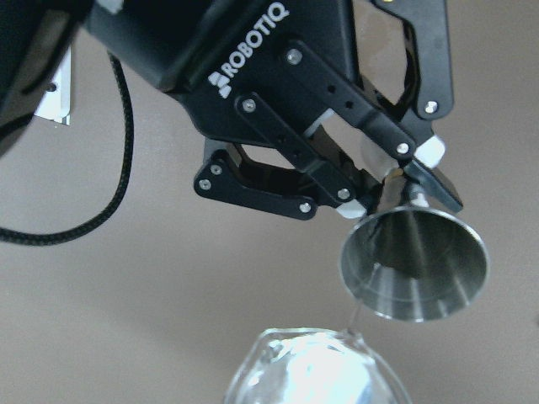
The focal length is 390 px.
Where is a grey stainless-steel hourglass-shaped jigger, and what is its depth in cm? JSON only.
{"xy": [413, 265], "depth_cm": 15.4}
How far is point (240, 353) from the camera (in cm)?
48.8
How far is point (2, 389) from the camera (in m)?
0.699
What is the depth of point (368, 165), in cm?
21.0
